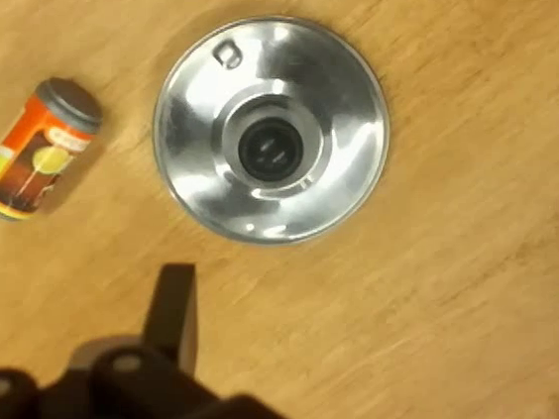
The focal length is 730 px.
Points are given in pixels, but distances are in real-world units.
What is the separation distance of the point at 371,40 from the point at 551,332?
6.38 inches

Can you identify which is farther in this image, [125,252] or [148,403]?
[125,252]

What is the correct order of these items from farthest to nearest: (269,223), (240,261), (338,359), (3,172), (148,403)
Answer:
1. (338,359)
2. (240,261)
3. (269,223)
4. (3,172)
5. (148,403)

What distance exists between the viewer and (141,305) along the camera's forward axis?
0.33 m

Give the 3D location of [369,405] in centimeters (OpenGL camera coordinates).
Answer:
(4.3, -9.5, -35.2)

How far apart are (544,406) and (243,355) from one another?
14.9 cm

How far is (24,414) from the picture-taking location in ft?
0.33

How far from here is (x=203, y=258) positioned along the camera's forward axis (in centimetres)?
32.0

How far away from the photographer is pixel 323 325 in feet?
1.10

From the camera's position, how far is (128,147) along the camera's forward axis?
0.988ft

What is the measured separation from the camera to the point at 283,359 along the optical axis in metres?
0.34

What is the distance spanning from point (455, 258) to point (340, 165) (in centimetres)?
7.5

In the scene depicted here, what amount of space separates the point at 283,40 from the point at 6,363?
0.20m

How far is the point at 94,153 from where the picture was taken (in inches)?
11.87

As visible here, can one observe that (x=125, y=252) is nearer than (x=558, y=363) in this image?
Yes

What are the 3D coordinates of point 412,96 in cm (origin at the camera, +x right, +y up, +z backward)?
(5.4, 4.6, -29.8)

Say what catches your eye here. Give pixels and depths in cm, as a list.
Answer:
- small orange can [36, 149]: 27.2 cm

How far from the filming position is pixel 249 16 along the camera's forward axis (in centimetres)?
28.4
